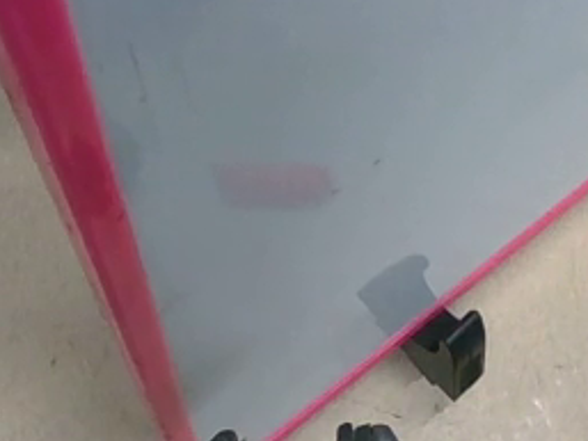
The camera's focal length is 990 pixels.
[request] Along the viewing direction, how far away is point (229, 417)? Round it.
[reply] It's 21cm away.
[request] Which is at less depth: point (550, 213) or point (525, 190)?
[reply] Point (525, 190), it seems.
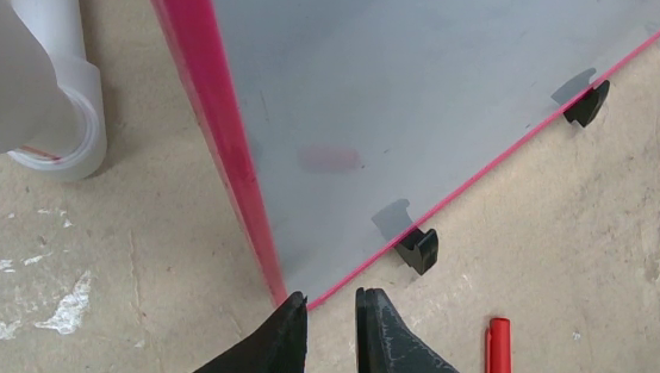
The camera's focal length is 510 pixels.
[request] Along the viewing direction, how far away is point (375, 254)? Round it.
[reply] It's 26cm away.
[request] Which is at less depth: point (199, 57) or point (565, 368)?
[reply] Point (199, 57), it seems.
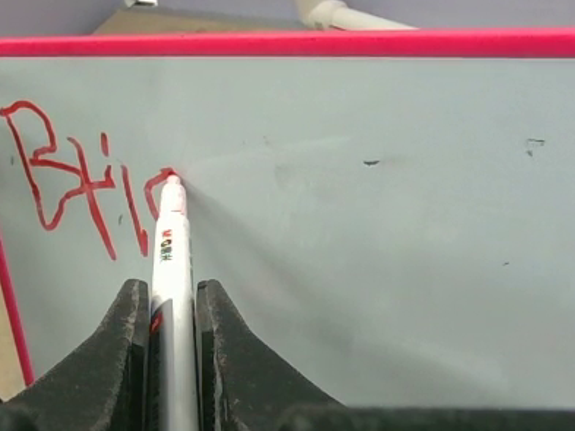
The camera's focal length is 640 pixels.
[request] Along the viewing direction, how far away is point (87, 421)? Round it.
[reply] It's 7cm away.
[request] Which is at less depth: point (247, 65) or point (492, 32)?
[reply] Point (492, 32), it seems.
